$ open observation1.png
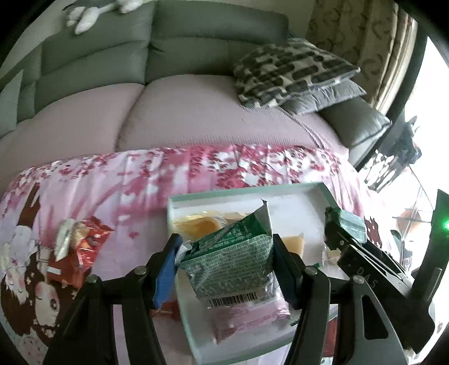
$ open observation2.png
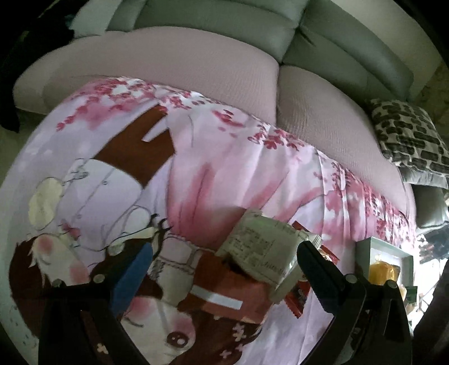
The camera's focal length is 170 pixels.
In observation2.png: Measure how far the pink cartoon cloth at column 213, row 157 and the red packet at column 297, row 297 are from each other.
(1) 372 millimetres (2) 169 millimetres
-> 2
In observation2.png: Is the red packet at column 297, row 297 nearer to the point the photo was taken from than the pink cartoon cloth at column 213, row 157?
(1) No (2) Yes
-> 2
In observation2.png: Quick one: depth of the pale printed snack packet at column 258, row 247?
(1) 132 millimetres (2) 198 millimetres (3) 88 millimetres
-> 1
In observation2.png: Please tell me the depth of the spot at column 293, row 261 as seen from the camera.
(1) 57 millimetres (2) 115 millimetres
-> 2
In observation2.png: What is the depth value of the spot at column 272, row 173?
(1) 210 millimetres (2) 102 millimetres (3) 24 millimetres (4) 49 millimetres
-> 1
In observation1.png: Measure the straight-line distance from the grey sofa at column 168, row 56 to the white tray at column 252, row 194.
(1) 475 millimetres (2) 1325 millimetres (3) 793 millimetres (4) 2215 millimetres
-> 3
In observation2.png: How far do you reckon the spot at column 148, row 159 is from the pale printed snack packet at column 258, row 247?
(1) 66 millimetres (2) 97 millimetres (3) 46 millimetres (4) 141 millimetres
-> 4
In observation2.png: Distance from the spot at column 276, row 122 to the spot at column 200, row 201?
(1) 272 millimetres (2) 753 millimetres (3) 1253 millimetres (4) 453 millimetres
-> 1
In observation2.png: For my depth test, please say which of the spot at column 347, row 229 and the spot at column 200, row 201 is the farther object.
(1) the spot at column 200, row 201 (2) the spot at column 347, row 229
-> 2
